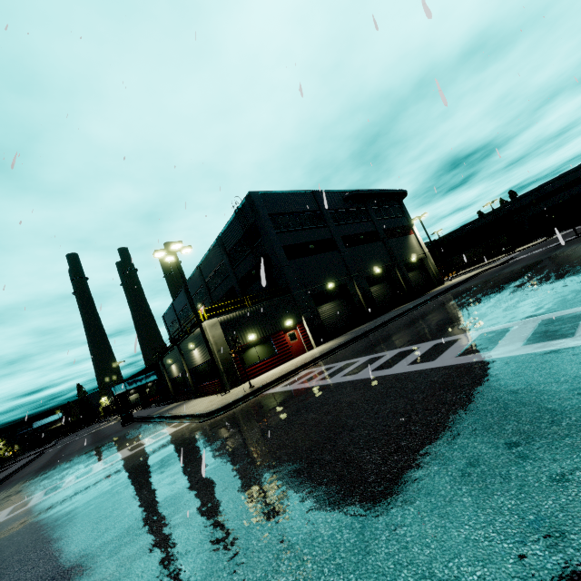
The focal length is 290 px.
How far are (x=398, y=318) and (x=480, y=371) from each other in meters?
17.0

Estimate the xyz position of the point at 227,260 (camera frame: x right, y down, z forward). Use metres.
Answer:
(-6.93, -3.34, 31.91)

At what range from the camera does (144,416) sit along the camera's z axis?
29.2 meters

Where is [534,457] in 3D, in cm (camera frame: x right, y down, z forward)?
(242, 166, 289)

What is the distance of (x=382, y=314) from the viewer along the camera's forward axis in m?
30.9

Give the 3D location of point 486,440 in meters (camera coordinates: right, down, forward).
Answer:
(2.33, 1.79, 3.45)

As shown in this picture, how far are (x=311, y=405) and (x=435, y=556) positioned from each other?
6056 mm

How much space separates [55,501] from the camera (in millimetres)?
9750

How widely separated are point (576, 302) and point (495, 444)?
649 centimetres

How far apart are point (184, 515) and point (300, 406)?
437 centimetres

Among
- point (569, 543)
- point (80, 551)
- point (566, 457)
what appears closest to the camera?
point (569, 543)

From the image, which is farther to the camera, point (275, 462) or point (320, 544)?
point (275, 462)

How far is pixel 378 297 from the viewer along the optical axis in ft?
103

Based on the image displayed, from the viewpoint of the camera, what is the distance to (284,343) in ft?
74.4

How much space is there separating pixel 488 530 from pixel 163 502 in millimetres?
5782

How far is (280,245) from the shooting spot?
84.5ft

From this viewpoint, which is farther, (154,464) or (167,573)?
(154,464)

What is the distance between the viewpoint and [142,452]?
39.0 feet

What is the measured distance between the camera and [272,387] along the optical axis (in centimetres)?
1444

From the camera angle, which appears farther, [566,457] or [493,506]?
[566,457]

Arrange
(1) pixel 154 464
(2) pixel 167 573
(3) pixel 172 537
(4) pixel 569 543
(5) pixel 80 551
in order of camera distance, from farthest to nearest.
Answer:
(1) pixel 154 464, (5) pixel 80 551, (3) pixel 172 537, (2) pixel 167 573, (4) pixel 569 543

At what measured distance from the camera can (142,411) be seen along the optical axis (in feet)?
138

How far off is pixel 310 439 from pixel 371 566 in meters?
3.39
